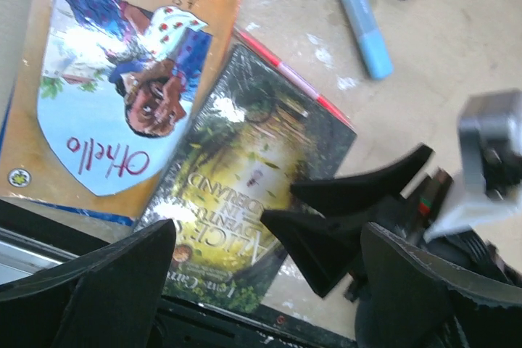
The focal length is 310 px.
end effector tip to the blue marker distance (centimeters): 24.0
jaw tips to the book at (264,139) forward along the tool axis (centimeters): 12.7
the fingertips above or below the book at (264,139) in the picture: below
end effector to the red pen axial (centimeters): 18.3
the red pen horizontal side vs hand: right
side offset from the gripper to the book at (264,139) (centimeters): left 0.9
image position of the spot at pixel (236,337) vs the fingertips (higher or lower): lower
